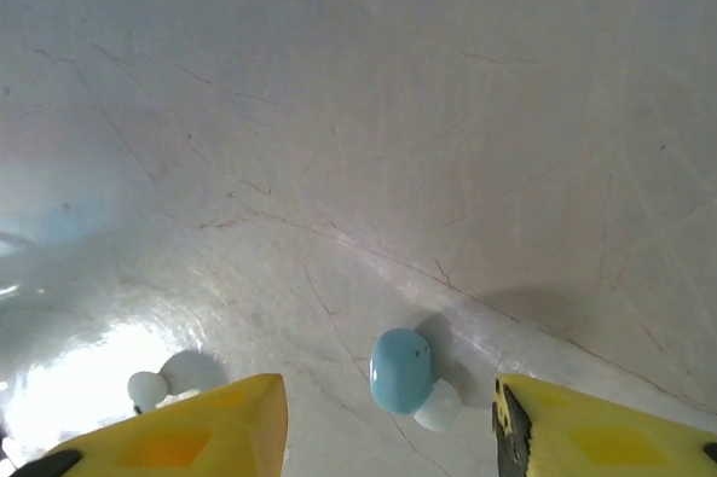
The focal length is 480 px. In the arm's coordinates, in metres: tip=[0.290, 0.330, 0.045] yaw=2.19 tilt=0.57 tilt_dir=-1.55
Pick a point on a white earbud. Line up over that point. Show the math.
White earbud: at (148, 388)
Spot straight below the gripper: (447, 341)
Offset right in the picture ≈ -0.119 m
Offset up in the picture ≈ -0.040 m
Picture right, in the arm's axes = (cos(yaw), sin(yaw)) = (cos(2.19), sin(2.19)) = (-0.580, 0.814)
Picture up, in the arm's axes = (-sin(yaw), cos(yaw)) = (-0.814, -0.580)
Move = offset right × picture right + offset up × picture up = -0.119 × (-0.580, 0.814) + (-0.040) × (-0.814, -0.580) = (0.102, -0.074) m
Goal = tip + move = (0.290, 0.330) + (0.102, -0.074) = (0.392, 0.256) m
Length of the move = √(0.102² + (-0.074)²) = 0.126 m
Already lined up (within 0.02 m)? 0.126 ≥ 0.02, so no
